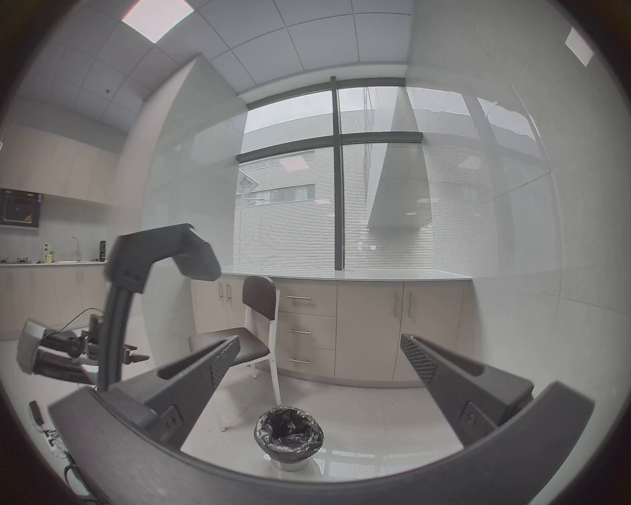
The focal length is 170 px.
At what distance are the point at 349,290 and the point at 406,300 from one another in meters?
0.328

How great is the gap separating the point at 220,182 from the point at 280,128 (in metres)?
0.902

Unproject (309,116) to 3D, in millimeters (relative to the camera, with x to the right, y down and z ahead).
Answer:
(-64, -1464, 1544)

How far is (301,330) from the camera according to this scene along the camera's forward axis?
1016 millimetres

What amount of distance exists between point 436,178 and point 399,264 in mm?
799

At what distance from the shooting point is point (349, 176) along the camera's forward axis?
1.437 meters

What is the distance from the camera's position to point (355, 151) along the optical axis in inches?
56.04

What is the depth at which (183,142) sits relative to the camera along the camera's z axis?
106.0cm

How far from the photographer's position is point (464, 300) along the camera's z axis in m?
0.768

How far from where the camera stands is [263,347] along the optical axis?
2.643 feet

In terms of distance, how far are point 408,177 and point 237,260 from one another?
188.6 centimetres

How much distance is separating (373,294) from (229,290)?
0.985 m

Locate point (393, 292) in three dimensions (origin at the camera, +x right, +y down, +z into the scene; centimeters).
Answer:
(43.3, 22.3, 88.1)

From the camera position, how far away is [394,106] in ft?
4.230

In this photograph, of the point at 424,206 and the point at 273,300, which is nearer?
the point at 273,300

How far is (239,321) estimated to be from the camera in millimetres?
1138

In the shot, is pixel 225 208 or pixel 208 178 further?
pixel 225 208

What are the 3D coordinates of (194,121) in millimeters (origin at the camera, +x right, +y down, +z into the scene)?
(-1113, -1199, 1100)

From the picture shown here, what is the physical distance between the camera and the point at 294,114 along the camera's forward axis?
5.252 feet

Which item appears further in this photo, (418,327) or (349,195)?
(349,195)

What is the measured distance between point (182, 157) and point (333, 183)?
53.28 inches

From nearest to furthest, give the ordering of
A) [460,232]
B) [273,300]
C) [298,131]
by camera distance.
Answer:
[273,300] → [460,232] → [298,131]

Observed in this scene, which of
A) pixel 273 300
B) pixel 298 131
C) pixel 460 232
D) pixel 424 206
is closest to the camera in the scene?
pixel 273 300
